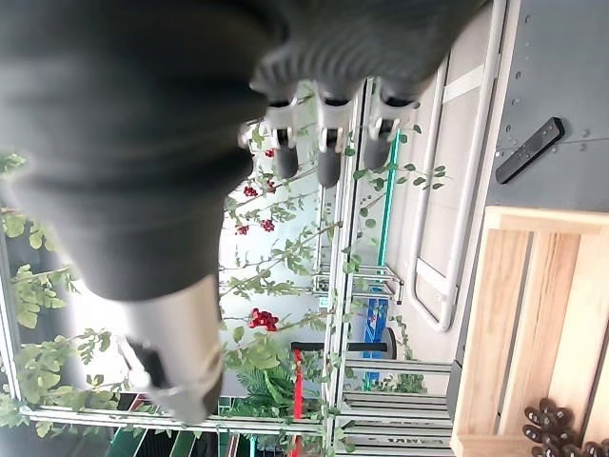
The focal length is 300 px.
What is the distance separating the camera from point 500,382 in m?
0.41

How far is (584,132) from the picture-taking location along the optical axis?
40.2 centimetres

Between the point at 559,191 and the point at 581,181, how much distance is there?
1.59 inches

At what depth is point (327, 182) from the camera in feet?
0.70

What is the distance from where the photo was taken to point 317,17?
0.07 m

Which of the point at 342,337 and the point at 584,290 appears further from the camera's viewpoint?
the point at 342,337

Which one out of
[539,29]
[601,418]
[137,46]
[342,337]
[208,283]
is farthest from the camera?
[342,337]

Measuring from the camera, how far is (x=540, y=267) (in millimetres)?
382

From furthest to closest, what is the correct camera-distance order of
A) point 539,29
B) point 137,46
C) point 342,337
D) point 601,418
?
point 342,337, point 539,29, point 601,418, point 137,46

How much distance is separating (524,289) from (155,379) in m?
0.45

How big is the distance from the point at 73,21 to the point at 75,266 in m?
0.05

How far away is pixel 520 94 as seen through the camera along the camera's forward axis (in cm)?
52.8

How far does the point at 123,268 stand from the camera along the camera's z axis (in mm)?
70

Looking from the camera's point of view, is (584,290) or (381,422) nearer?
(584,290)

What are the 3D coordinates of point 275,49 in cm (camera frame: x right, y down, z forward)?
(-0.4, -4.9, 7.6)

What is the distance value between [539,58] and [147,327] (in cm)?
68.0

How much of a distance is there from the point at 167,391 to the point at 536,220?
0.43 meters

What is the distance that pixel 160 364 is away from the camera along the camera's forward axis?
8.6 cm

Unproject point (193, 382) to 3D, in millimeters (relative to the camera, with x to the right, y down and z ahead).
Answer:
(-30, 42, 93)

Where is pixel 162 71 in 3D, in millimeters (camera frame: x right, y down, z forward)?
(-21, -29, 50)

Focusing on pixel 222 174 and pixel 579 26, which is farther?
pixel 579 26

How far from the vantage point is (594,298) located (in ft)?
1.15

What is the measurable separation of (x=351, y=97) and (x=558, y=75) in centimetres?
52.8
